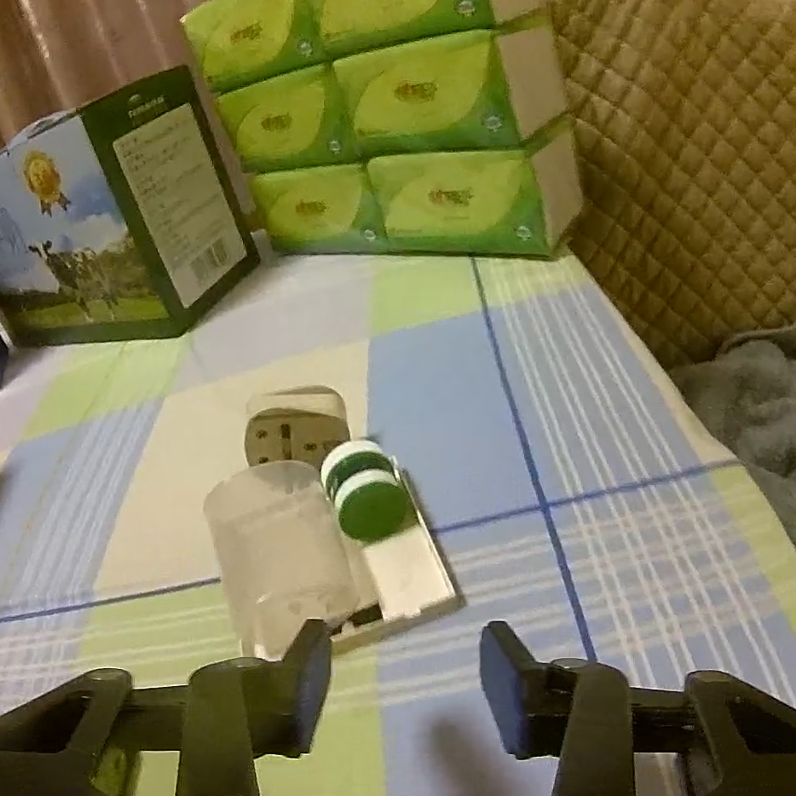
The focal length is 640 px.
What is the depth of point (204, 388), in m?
0.409
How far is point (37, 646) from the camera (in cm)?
27.6
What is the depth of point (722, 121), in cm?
50.0
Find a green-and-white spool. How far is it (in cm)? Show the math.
Location: (360, 475)
Edges: (347, 442), (384, 537)
Span in pixels = √((384 - 347)² + (537 - 442)²) = 102 px
Actual span ≈ 4.3 cm
Depth = focal length × actual span / span in pixels = 640 × 4.3 / 102 = 27.0 cm
